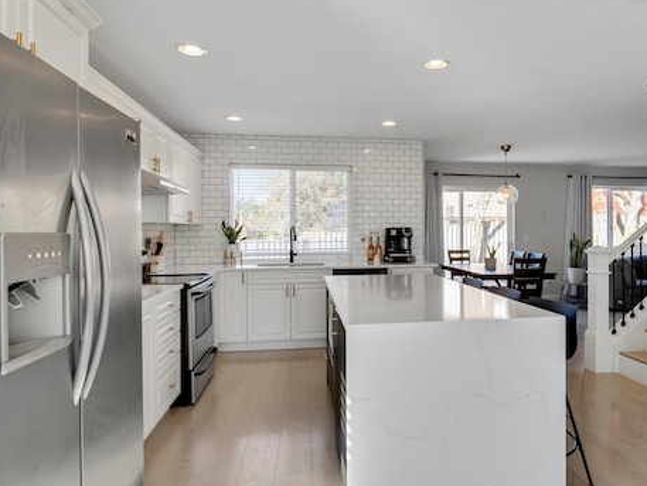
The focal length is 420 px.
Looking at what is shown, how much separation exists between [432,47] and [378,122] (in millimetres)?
1803

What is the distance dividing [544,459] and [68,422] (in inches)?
68.8

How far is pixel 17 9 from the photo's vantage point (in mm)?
1592

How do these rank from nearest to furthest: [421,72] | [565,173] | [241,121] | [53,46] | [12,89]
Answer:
[12,89] → [53,46] → [421,72] → [241,121] → [565,173]

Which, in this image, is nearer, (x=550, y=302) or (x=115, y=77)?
(x=550, y=302)

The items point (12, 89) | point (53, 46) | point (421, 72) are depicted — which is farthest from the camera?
point (421, 72)

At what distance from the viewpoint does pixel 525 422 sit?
1689 millimetres

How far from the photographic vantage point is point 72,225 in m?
1.29

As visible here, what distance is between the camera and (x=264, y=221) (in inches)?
202

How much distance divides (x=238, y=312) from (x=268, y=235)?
3.38 ft

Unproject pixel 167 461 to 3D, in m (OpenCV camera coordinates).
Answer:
(-0.85, 1.21, 2.45)

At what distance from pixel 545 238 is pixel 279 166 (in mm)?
5106

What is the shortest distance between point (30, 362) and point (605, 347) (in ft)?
13.2

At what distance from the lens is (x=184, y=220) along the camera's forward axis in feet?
14.6

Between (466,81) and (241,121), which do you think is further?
(241,121)

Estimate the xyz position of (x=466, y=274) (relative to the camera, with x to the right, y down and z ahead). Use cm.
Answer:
(176, 38, 497)

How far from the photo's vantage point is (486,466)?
1.68 metres

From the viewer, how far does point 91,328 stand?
4.30ft

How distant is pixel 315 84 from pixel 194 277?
6.17ft

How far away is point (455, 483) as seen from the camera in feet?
5.51

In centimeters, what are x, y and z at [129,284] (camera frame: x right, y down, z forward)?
(-72, 15, 168)

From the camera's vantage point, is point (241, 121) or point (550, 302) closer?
point (550, 302)

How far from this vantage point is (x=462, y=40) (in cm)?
240
